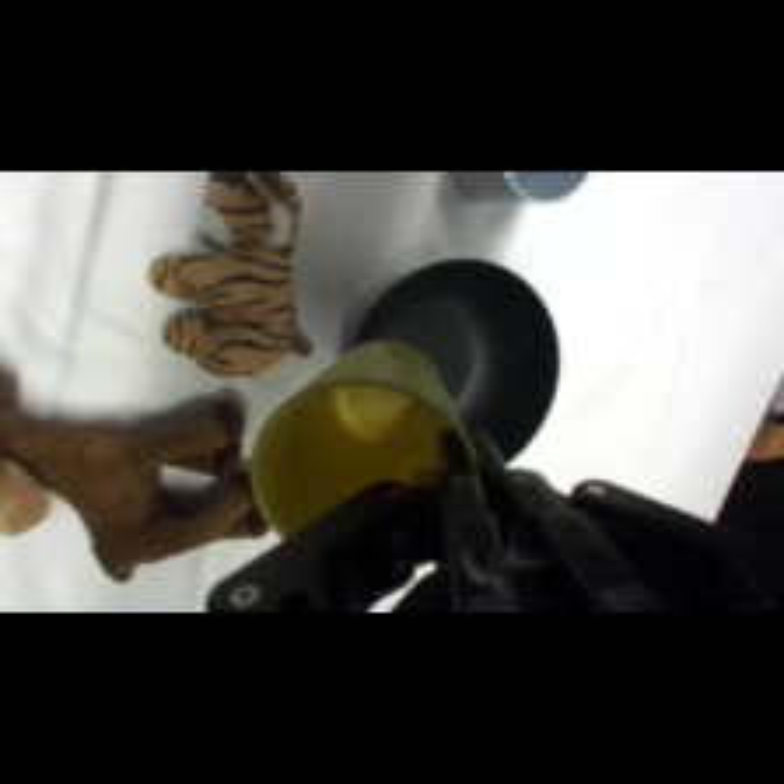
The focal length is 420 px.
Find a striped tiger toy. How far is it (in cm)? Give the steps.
Location: (246, 323)
Opposite edges: (152, 279), (291, 269)
Size in pixels = √((291 - 152)² + (279 - 269)²) = 139 px
Physical size ≈ 9.3 cm
Depth = focal length · physical size / size in pixels = 420 · 9.3 / 139 = 28.1 cm
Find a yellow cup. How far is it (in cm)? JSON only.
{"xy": [383, 411], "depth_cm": 21.1}
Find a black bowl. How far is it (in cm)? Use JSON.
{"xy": [491, 337], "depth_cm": 37.2}
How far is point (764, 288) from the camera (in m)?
0.481
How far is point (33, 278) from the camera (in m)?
0.271
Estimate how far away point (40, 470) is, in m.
0.274
